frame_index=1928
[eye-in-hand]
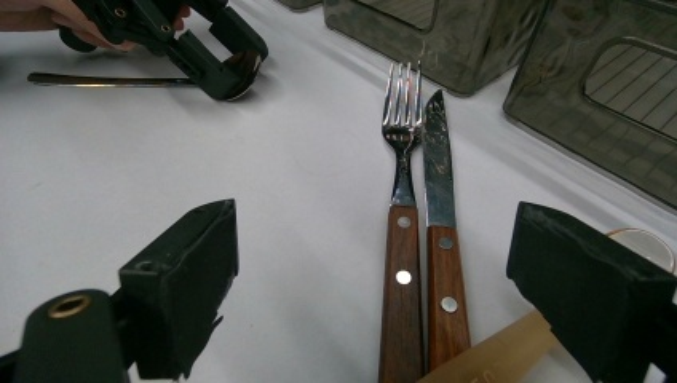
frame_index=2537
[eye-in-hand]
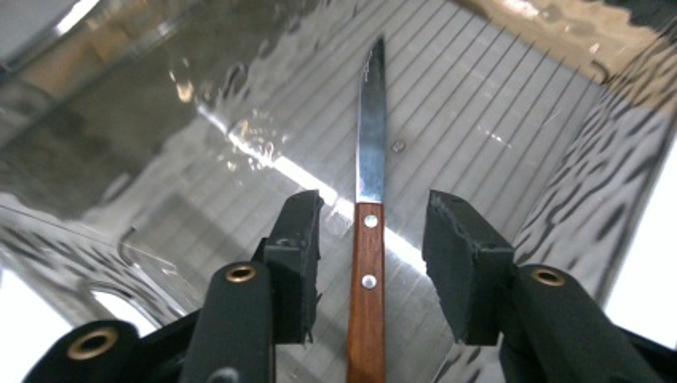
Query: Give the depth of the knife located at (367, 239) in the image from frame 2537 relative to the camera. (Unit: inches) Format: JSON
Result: {"estimate_in": 6.2}
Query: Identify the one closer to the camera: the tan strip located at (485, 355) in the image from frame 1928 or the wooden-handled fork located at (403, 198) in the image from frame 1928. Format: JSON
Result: {"estimate": "tan strip"}
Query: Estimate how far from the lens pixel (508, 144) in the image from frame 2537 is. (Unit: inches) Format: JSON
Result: {"estimate_in": 7.6}
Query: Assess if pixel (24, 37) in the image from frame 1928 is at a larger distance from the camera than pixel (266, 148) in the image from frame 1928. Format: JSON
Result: {"estimate": true}
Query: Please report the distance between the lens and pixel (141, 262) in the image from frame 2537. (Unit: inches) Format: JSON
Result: {"estimate_in": 6.3}
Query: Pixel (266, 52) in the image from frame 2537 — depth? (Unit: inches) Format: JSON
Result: {"estimate_in": 6.7}
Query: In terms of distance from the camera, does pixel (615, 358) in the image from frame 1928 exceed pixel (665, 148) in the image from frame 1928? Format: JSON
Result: {"estimate": false}
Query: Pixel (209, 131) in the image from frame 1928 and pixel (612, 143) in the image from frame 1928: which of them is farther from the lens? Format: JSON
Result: {"estimate": "pixel (209, 131) in the image from frame 1928"}
